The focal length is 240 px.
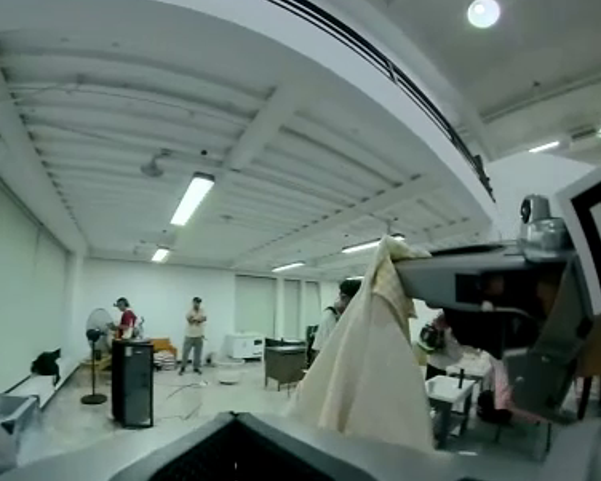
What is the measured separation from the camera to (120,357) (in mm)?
2042

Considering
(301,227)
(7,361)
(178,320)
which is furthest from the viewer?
(178,320)

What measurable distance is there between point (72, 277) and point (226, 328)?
12.950ft

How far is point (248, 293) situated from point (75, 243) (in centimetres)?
421.7

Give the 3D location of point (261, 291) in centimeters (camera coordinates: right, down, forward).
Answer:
(-97.9, 130.6, 610.8)

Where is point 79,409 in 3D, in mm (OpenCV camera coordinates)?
(-2883, 2215, 1829)

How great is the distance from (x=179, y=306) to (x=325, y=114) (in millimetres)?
5289

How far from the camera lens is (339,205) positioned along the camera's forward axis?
3.68 metres

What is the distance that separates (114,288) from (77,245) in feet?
4.70

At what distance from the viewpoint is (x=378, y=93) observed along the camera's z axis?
5.299ft

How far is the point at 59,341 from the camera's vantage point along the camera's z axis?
114.87 inches

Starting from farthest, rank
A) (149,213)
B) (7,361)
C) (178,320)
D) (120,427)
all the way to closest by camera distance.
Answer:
(178,320), (149,213), (120,427), (7,361)

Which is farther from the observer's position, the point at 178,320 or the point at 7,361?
the point at 178,320

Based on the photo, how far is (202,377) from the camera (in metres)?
4.25

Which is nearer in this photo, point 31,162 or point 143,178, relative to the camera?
point 31,162

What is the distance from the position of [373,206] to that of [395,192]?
36.2 centimetres

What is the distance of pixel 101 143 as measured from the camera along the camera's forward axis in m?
1.74

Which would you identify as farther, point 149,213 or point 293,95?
point 149,213

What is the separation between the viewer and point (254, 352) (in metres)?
5.67

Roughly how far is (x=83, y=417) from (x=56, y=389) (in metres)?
1.04

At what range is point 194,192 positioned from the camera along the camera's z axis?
222.6 cm

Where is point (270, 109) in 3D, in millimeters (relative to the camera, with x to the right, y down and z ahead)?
(-173, -955, 1726)

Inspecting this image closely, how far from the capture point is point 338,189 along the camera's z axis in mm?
3218
